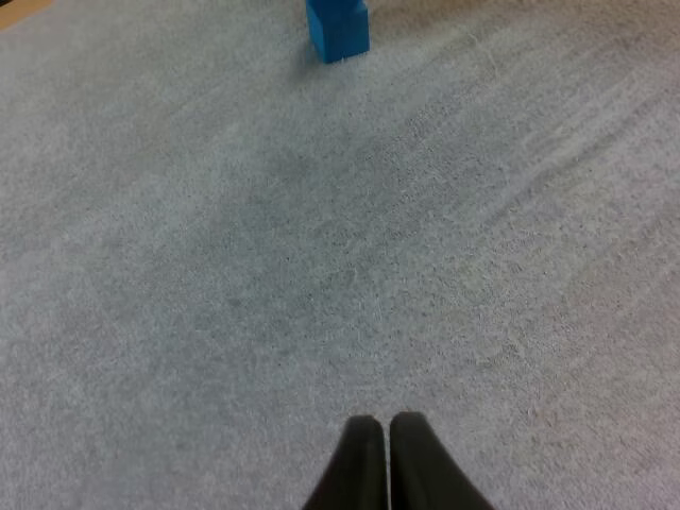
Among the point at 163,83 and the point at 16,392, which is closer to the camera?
the point at 16,392

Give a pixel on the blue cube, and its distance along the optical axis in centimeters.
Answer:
(338,29), 50.5 centimeters

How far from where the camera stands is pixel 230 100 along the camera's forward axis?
1.685 feet

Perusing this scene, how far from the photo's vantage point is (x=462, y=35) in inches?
21.07

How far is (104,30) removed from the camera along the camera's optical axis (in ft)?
1.863

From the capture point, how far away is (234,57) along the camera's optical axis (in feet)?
1.767

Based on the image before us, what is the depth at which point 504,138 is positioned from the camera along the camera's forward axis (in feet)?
1.556

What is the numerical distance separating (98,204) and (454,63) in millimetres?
293

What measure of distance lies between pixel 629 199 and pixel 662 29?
0.180 m

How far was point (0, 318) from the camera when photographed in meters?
0.422

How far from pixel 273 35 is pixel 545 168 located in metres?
0.256

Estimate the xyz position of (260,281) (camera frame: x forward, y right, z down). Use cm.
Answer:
(42.4, -6.1, 0.9)

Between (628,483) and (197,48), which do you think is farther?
(197,48)

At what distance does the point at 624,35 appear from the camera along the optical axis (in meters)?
0.523

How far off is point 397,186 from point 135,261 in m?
0.187

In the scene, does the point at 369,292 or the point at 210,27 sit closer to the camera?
the point at 369,292

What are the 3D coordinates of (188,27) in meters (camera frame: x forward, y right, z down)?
(0.563, -0.142, -0.207)

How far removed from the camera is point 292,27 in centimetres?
55.5
